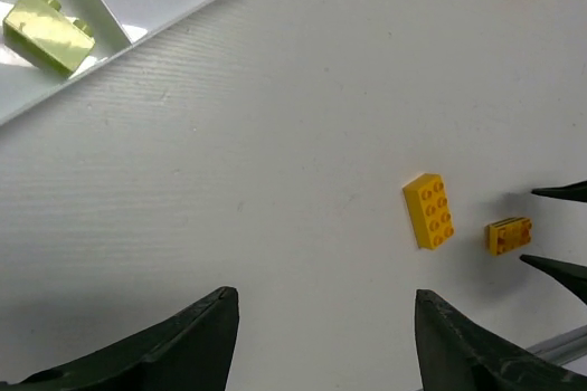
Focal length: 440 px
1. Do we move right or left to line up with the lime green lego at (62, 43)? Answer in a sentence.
Compared with the jaws, the lime green lego at (62, 43) is off to the left.
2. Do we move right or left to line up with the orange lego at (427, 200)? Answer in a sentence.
Compared with the jaws, the orange lego at (427, 200) is off to the right.
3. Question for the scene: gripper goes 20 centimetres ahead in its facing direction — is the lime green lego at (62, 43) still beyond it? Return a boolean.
False
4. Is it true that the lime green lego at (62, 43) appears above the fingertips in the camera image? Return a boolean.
True.
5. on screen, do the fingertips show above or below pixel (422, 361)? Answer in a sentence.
The fingertips appear above pixel (422, 361) in the frame.
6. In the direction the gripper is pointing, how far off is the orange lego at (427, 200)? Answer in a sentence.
The forward offset of the orange lego at (427, 200) from the gripper's fingertips along the gripper's axis is 202 millimetres.
